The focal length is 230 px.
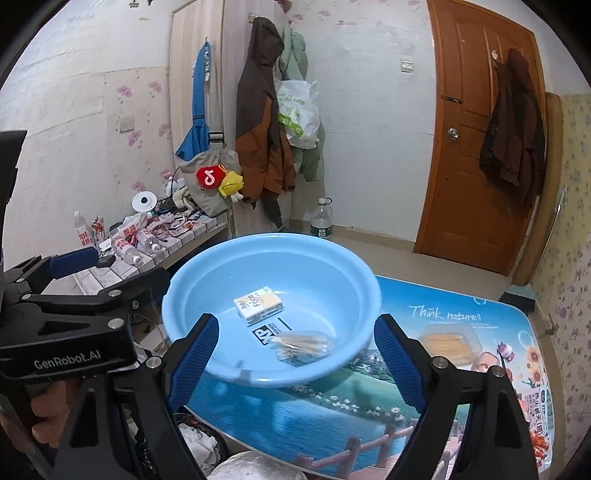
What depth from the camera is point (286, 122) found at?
90.5 cm

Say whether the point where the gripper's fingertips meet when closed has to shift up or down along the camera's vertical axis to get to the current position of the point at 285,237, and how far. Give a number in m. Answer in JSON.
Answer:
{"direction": "up", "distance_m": 0.061}

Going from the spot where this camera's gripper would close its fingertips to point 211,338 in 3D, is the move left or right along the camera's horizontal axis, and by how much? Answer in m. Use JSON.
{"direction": "left", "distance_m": 0.043}

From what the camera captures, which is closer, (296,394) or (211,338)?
(211,338)

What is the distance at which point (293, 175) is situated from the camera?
1.11 m

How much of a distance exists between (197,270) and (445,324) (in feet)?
1.27

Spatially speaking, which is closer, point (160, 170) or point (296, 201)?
point (160, 170)

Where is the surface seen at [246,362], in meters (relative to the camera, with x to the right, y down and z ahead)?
(-0.063, 0.137, 0.253)

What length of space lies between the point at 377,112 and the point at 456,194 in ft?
2.38

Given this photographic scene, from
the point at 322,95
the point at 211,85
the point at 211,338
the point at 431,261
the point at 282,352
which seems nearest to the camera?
the point at 211,338

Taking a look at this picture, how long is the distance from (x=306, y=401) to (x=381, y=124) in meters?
1.45

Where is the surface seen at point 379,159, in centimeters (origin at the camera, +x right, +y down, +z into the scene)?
(53.2, -59.7, 128.6)

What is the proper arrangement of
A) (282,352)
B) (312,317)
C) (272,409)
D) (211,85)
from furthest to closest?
(211,85), (312,317), (282,352), (272,409)

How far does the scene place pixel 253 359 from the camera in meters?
0.26

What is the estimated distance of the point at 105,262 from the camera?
626 millimetres

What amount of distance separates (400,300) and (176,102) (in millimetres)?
1295

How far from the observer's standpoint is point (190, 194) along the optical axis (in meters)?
1.01

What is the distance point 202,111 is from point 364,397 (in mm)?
1088

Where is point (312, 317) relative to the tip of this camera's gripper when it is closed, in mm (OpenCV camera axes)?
(22, 58, 191)

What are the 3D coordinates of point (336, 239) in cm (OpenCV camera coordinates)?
(28.9, -9.8, 163.1)

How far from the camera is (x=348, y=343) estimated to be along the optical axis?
0.579ft

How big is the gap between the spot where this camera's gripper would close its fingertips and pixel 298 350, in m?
0.13

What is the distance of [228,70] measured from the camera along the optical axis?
71.3 centimetres

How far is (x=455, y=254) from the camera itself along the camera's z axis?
52.66 inches

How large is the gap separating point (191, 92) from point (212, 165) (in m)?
0.40

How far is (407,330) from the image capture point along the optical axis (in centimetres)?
29.1

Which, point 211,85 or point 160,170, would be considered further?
point 160,170
